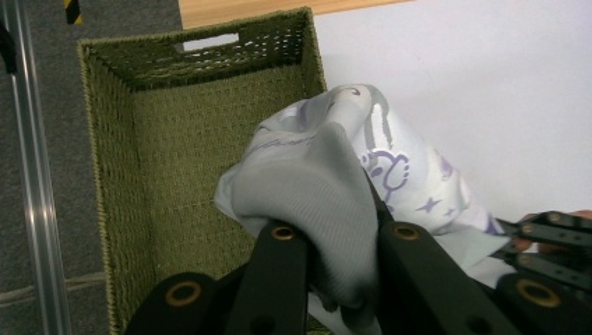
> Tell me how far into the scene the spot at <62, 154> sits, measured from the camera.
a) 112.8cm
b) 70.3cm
a
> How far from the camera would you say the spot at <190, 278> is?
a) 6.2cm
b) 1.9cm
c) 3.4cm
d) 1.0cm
a
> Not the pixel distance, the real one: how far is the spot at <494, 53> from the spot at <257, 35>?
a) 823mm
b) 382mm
b
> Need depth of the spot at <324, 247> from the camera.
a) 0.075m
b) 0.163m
a
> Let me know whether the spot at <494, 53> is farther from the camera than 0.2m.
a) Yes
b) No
a
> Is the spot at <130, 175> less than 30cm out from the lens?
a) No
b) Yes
a
